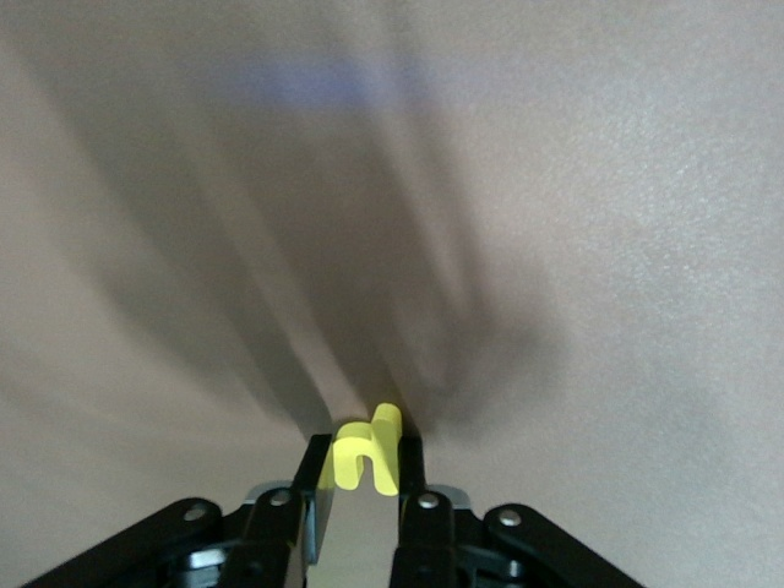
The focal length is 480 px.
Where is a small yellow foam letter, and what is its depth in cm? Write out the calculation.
Pixel: (371, 440)
Edge pixels: (333, 447), (397, 449)
Size in pixels = sqrt((397 - 333)^2 + (449 - 447)^2) = 64 px
True size: about 2.1 cm
Depth = focal length * true size / size in pixels = 480 * 2.1 / 64 = 15.8 cm
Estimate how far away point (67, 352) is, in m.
0.168
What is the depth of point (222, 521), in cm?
11.3
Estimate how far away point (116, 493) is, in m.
0.203
